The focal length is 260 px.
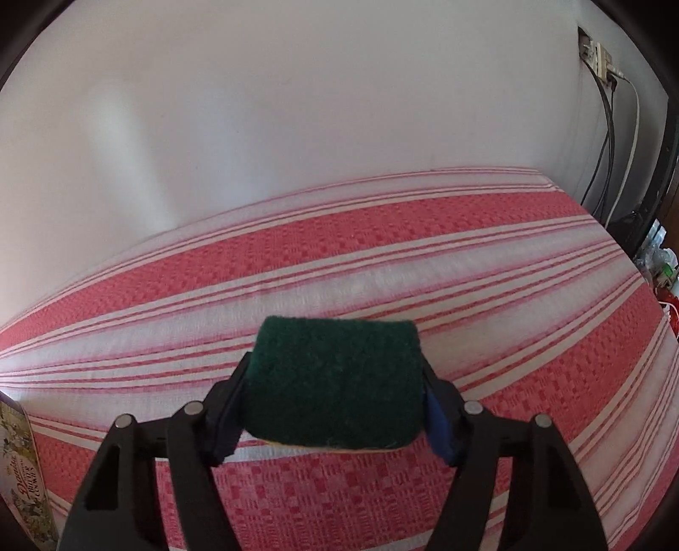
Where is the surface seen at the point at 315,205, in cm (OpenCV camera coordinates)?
(-1.3, -7.3, 21.8)

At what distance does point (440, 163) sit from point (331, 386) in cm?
26.8

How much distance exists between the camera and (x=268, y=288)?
0.16m

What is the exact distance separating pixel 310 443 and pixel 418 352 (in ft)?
0.17

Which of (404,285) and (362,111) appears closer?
(404,285)

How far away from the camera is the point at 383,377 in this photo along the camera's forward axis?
3.55 inches

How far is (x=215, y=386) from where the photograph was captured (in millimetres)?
85

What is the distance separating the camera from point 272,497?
0.08m

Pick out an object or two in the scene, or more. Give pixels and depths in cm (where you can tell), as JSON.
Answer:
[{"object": "sponge", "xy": [335, 390], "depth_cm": 8.8}, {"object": "wall socket", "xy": [594, 55]}, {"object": "printed cookie tin", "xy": [21, 475]}]

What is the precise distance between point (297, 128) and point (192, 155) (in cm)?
9.4

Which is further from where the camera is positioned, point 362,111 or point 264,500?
point 362,111

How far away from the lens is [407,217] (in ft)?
0.64

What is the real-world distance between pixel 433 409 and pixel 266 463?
75 mm

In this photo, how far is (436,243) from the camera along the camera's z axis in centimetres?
17.4

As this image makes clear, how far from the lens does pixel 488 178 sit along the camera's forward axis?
241 millimetres

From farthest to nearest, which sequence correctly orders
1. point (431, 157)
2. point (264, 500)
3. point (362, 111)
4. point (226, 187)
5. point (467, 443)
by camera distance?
point (431, 157)
point (226, 187)
point (362, 111)
point (264, 500)
point (467, 443)

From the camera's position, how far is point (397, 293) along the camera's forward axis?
0.490ft

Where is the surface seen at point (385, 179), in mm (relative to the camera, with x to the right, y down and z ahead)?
(54, -109, 241)
